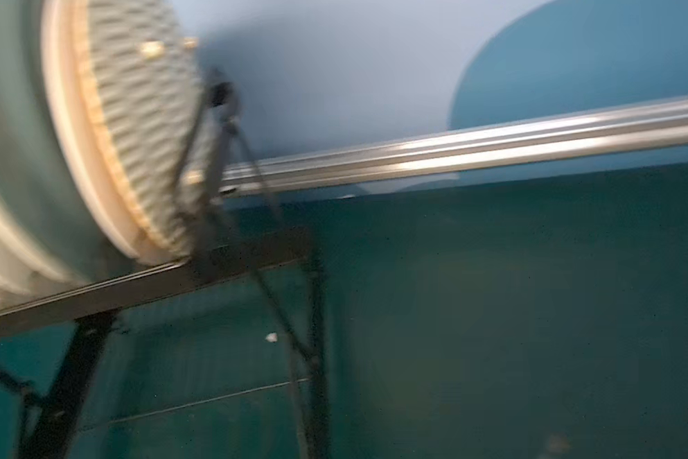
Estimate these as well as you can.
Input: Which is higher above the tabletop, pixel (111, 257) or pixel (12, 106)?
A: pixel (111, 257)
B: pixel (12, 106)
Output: B
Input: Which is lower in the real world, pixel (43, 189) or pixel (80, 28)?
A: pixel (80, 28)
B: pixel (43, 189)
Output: B
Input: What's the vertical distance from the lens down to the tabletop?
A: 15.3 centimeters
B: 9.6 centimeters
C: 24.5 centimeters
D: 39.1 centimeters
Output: D
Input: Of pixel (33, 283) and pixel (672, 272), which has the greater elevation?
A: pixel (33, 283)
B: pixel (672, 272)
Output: A
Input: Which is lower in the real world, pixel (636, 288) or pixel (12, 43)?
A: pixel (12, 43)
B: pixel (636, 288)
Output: B
